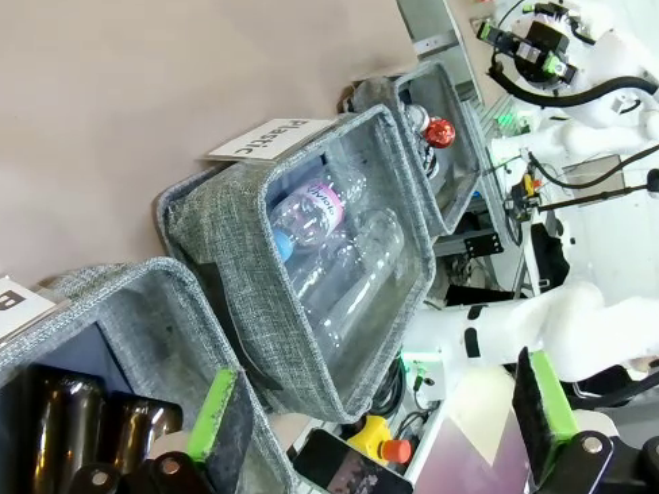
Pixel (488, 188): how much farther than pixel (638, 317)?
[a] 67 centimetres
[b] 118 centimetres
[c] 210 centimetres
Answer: b
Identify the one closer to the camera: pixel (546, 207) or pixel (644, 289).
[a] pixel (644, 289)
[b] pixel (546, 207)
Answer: b
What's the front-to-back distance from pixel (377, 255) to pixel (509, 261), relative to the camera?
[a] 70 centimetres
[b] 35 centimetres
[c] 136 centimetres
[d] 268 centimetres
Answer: c
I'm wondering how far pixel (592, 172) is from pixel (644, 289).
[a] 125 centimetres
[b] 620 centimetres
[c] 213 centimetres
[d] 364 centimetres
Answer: a
